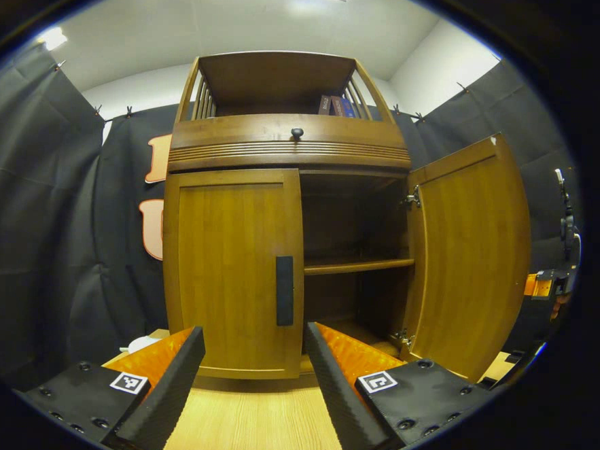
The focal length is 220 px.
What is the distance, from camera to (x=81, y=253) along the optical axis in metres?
0.573

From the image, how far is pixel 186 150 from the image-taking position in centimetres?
39.6

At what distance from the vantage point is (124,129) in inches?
32.44

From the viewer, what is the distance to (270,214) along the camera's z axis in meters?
0.402

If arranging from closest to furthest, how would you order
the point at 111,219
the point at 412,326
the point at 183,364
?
the point at 183,364, the point at 412,326, the point at 111,219

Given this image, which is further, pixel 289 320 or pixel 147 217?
pixel 147 217

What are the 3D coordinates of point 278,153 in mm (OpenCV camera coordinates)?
(-38, -166, 421)

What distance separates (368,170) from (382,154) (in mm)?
61

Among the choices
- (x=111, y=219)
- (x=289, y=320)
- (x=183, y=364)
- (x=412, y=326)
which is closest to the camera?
(x=183, y=364)

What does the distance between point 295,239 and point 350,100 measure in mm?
693

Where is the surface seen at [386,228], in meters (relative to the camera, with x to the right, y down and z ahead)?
(0.255, 0.009, 0.600)

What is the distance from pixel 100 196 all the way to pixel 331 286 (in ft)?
3.762

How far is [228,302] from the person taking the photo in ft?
1.221

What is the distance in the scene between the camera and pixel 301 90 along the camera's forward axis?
75.9 centimetres

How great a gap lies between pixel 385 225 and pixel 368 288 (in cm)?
26.2

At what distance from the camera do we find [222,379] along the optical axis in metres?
0.417

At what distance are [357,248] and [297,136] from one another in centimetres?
52.3

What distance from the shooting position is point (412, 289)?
447mm

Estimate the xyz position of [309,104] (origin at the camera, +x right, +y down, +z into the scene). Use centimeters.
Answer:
(7.3, -61.9, 85.3)

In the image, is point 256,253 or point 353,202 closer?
point 256,253

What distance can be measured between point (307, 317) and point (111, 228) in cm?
99.6

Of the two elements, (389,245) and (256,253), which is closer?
(256,253)

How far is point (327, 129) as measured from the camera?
1.476 ft
